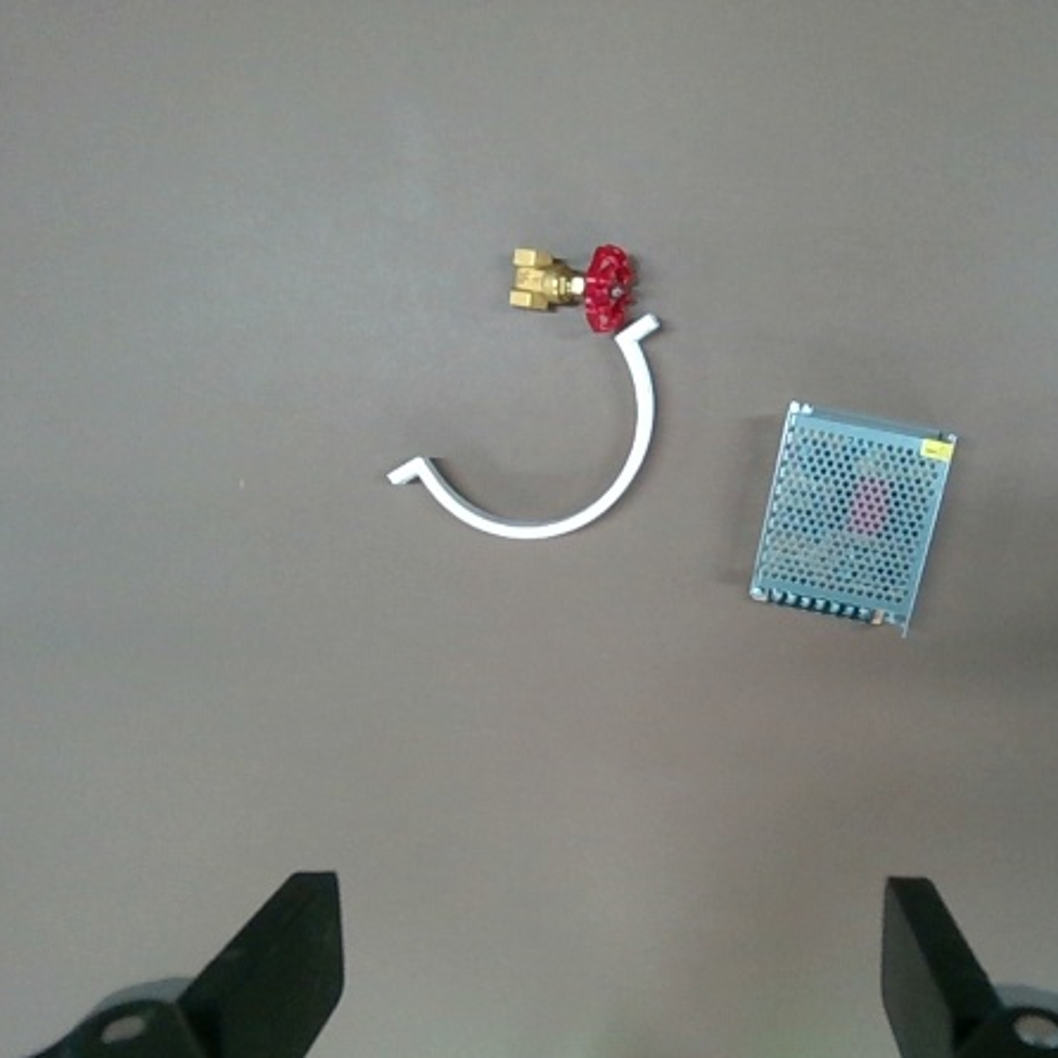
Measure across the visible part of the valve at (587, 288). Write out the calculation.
True size ≈ 7.3 cm
Endpoints: (514, 283), (630, 291)
Size in pixels = sqrt((630 - 514)^2 + (291 - 283)^2) = 116 px
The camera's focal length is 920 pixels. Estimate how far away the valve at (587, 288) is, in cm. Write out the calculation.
Distance = focal length * true size / size in pixels = 920 * 7.3 / 116 = 57.9 cm
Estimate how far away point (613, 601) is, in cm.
62.3
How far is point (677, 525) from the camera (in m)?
0.609
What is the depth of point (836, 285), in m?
0.570
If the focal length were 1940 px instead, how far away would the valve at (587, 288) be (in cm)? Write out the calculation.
Distance = focal length * true size / size in pixels = 1940 * 7.3 / 116 = 122.1 cm
